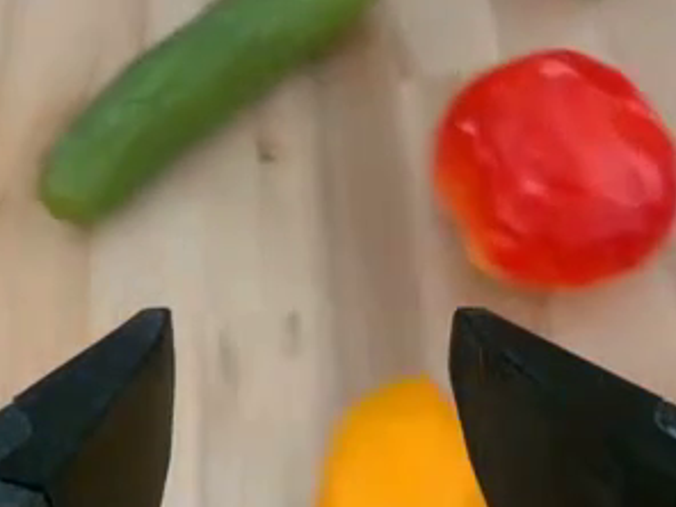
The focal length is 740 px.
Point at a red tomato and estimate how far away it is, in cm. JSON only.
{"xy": [560, 165], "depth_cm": 22.4}
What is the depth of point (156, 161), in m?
0.296
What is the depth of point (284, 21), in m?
0.294
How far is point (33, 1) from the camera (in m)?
0.367
